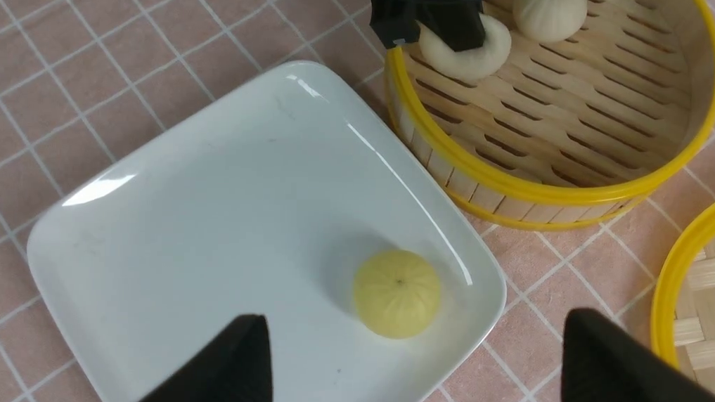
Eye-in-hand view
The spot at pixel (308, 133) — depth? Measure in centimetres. Looks like 45.7 cm.
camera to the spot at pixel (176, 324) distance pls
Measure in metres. It's about 0.415 m away.
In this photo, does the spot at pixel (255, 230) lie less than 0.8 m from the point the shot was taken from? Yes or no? Yes.
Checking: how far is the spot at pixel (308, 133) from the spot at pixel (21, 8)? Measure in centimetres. Looks like 24.6 cm.
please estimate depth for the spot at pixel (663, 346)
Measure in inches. It's about 15.9 in away.
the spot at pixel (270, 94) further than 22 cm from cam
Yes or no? Yes.
